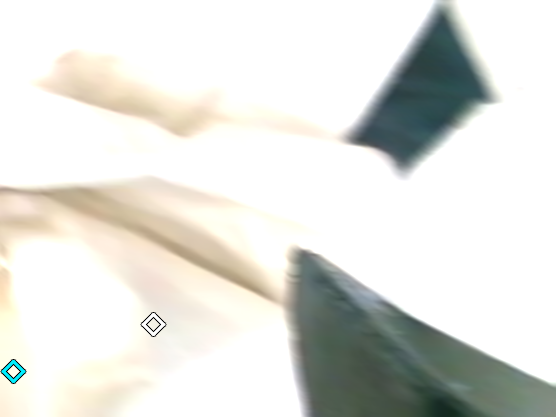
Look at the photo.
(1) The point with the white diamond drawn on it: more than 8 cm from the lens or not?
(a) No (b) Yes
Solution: (b)
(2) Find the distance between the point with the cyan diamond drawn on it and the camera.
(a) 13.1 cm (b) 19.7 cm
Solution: (b)
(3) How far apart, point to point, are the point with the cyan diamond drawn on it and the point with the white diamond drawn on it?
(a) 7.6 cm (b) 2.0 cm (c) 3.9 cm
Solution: (c)
